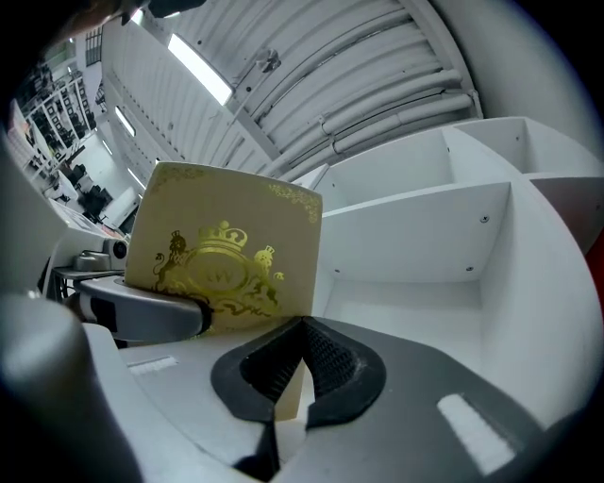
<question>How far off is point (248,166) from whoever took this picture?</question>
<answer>It's about 73.7 in away.</answer>
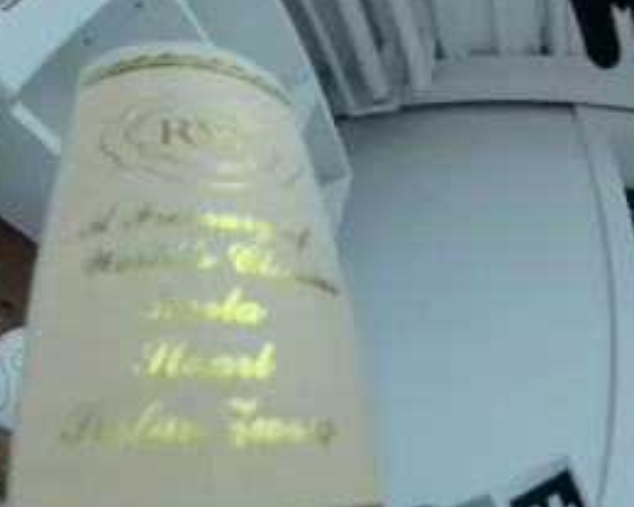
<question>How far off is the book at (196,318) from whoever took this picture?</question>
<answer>It's about 2.4 in away.</answer>
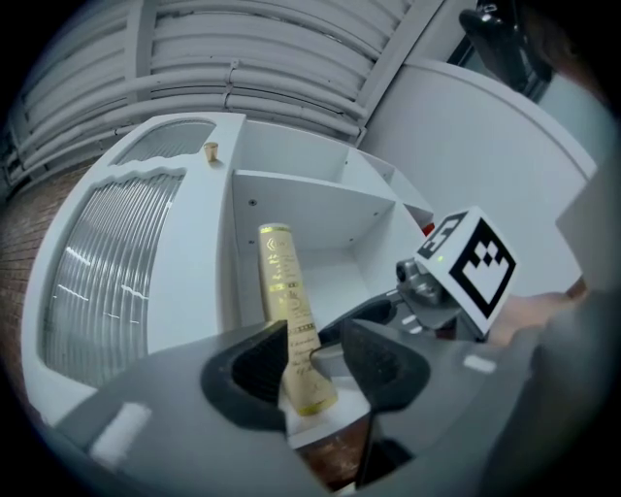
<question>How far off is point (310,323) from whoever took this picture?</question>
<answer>It's about 5.9 in away.</answer>
